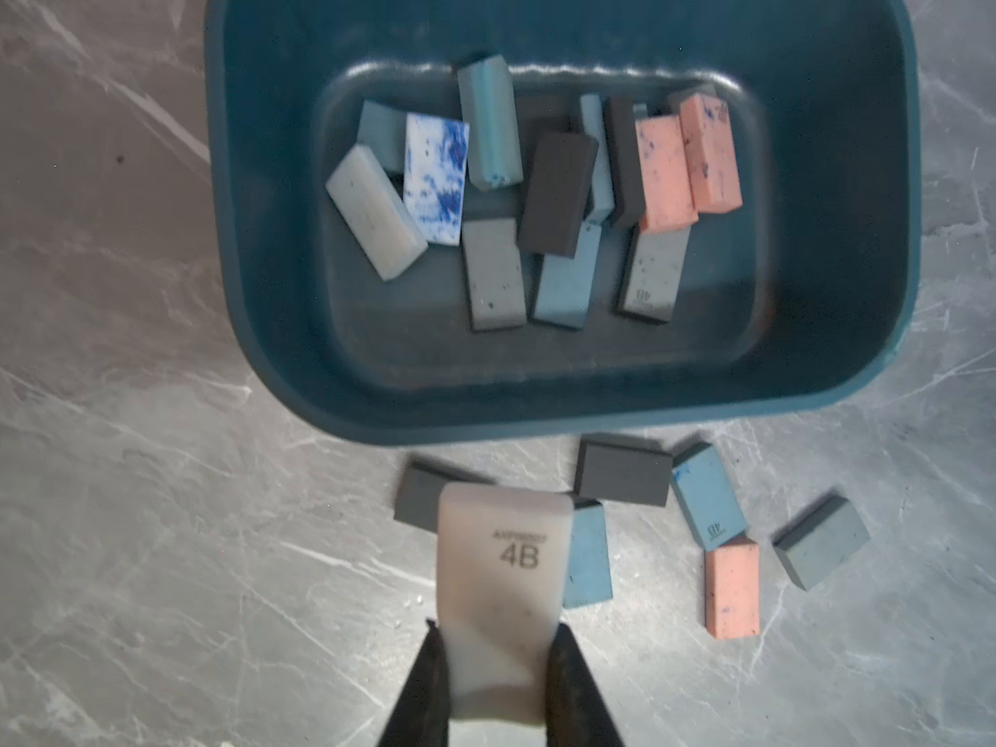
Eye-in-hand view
**Which one, the blue eraser at (x=704, y=492) or the small white eraser at (x=370, y=205), is not the leftmost of the two?**
The blue eraser.

**From the camera's view, does putting your hand on the right side of the blue eraser at (x=704, y=492) and pushing move the blue eraser at (x=704, y=492) toward the small white eraser at (x=370, y=205)?**
Yes.

**Pulling the pink eraser at (x=664, y=171) toward the side edge of the photo it's closest to: left or right?**
Right.

